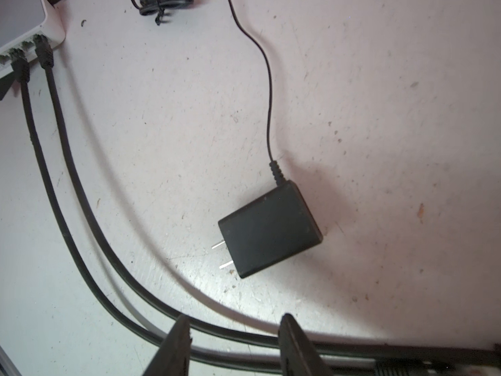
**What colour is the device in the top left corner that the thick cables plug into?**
The device is white.

**Distance from the end of the fingers to the black power adapter at (270, 233), please. Report lengths in centimetres. A rough figure will do.**
5 cm.

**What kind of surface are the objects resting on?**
A pale, scuffed flat surface

**how far ahead along the gripper direction is the spot at (2, 25)
Report lengths in centimetres. A rough figure will do.**
24 cm.

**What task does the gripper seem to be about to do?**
It seems to be reaching to pick up the plug-in power adapter.

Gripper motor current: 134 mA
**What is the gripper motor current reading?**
The gripper motor current is 134 mA.

